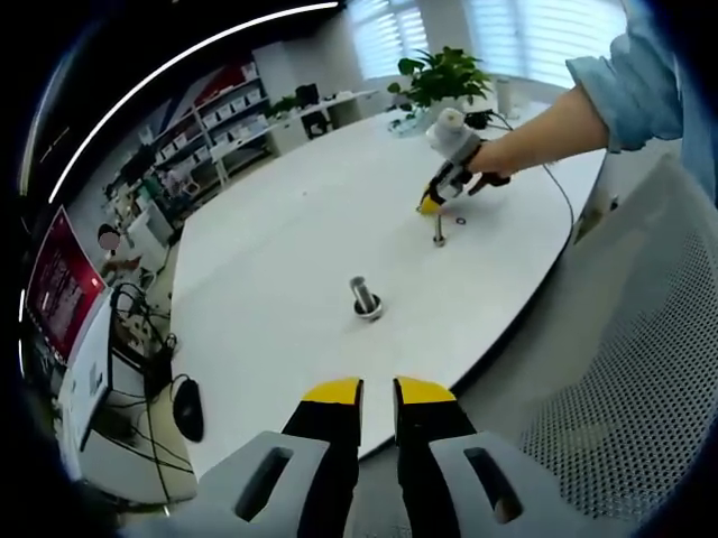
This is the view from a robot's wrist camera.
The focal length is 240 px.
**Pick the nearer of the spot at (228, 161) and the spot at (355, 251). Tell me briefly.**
The spot at (355, 251) is nearer the lens.

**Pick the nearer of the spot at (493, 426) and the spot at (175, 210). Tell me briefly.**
The spot at (493, 426) is nearer the lens.

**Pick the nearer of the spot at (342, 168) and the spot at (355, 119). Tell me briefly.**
The spot at (342, 168) is nearer the lens.

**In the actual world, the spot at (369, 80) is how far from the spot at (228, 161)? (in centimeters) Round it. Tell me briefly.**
Close to 332 centimeters.

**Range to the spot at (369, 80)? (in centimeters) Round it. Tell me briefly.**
Looks like 322 centimeters.

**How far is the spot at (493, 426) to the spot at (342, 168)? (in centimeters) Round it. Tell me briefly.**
The distance is about 75 centimeters.

